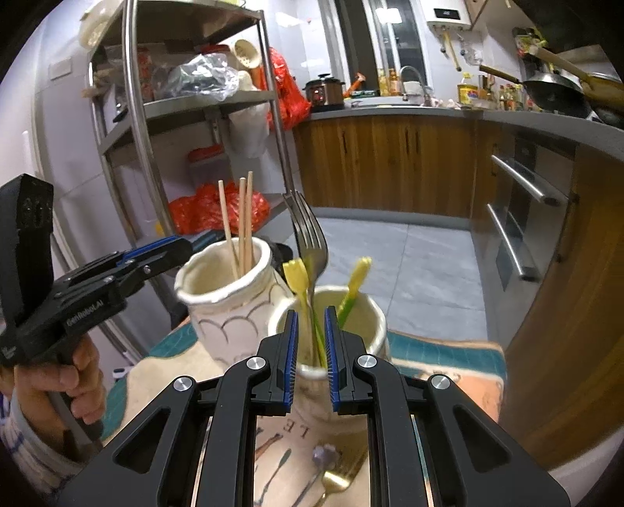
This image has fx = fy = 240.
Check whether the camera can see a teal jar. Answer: No
